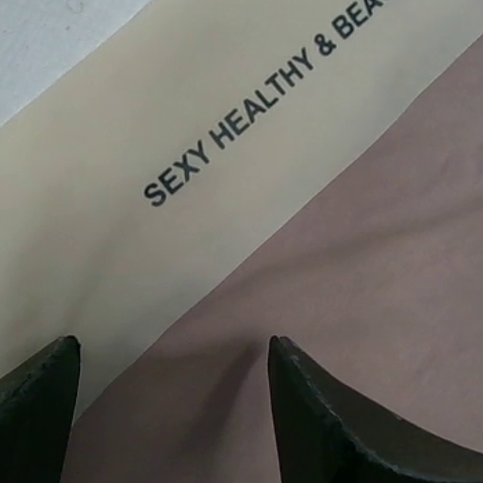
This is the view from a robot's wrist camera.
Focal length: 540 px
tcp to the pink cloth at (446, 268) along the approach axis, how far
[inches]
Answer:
The pink cloth at (446, 268) is 1.3 in ahead.
